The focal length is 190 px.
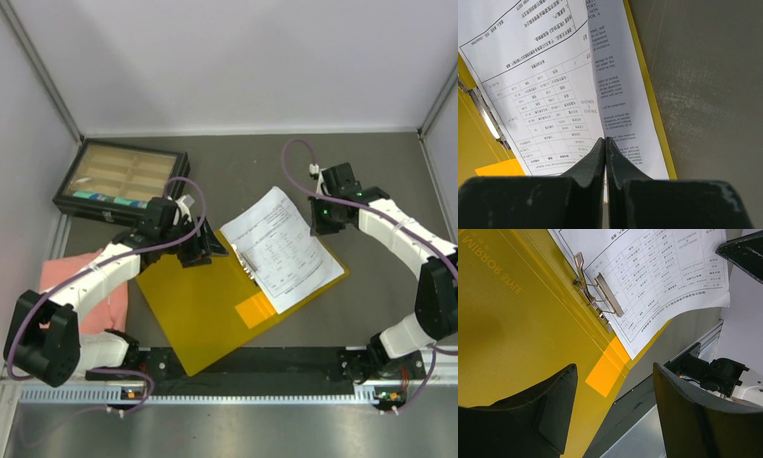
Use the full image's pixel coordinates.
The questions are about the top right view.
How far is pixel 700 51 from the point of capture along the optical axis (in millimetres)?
183

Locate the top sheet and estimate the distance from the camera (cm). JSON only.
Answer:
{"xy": [529, 71], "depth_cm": 22.2}

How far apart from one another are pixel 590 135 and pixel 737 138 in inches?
6.73

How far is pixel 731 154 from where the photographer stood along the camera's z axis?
216mm

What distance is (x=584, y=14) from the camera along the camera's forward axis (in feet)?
0.613

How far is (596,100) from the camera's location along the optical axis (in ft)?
0.716

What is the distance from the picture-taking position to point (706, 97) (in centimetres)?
19.8

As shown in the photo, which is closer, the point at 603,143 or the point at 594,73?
the point at 603,143

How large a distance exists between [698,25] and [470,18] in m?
0.249

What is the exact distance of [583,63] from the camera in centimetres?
20.4

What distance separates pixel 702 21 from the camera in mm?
174

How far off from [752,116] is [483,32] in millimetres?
317

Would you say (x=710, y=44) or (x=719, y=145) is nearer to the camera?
(x=710, y=44)

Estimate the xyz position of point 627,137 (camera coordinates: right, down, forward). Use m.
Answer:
(0.021, 0.026, 0.228)

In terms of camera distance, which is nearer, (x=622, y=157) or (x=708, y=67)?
(x=622, y=157)

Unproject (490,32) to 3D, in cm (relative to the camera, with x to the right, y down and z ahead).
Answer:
(-14.0, -9.7, 21.4)

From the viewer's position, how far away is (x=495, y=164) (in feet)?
0.968

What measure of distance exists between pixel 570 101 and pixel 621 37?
9.4 centimetres
